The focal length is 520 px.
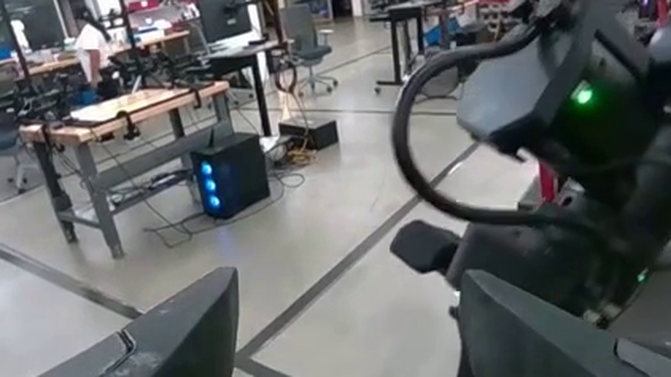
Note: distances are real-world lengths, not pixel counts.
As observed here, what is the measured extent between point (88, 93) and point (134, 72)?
349 mm

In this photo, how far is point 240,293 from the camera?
2.653 meters

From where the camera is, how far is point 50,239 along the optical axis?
11.827ft

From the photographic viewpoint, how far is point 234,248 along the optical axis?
3.114m

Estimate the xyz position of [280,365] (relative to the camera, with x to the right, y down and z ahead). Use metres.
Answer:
(-0.232, 0.738, 2.108)

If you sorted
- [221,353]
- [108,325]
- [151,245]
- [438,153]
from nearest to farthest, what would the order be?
[221,353] → [108,325] → [151,245] → [438,153]

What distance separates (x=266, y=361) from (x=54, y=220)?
2.661m

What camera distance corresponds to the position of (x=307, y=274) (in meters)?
2.729

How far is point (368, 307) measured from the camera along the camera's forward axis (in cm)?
239.2

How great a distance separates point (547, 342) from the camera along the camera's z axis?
0.076 meters

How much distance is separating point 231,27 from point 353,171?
1.544 m

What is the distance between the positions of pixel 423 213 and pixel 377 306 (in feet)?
3.183

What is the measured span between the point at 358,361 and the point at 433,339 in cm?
32.7

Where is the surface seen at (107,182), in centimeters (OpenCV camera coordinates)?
(-141.9, -3.8, 311.8)

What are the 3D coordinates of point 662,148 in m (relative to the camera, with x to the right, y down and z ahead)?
(0.154, -0.019, 0.252)

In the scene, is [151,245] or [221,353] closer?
[221,353]

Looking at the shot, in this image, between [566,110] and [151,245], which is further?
[151,245]

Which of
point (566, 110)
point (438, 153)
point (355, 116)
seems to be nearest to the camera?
point (566, 110)

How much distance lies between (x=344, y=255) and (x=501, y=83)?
2.636 metres

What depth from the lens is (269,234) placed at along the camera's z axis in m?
3.227

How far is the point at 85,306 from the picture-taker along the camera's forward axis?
2733 millimetres

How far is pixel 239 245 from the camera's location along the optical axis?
123.89 inches

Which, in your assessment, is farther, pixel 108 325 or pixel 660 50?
pixel 108 325
